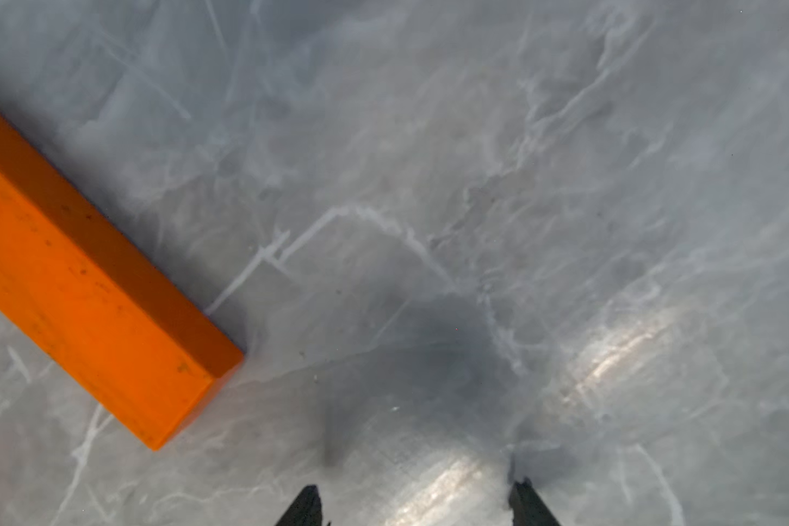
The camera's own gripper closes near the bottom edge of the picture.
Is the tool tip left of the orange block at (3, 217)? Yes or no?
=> No
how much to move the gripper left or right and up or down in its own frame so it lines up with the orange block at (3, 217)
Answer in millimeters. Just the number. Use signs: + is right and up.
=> (-95, 66)
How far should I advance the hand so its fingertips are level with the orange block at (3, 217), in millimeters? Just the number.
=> 19
